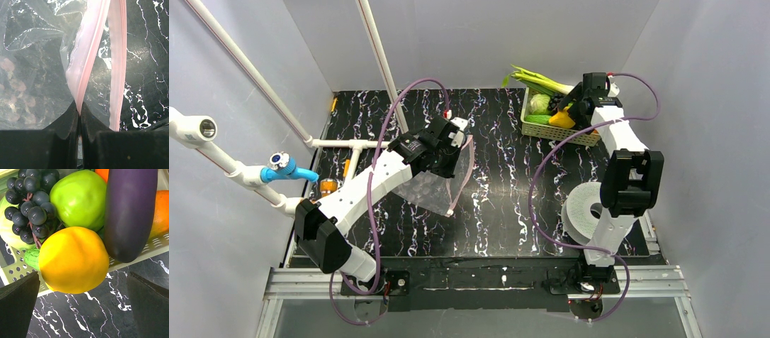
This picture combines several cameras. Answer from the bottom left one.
The orange fruit located at (168, 209), left of the hand or right of it?
right
left or right for the purple eggplant located at (128, 211)
right
Measured only along the gripper's pointing direction, how far away from the fingertips is the purple eggplant located at (128, 211)? [cm]
3.7 cm
What's the spacing between the jaw tips and the green fruit located at (79, 198)? [cm]
8.0 cm
aligned with the yellow fruit located at (73, 259) within 4 cm? Reply YES or NO.
YES
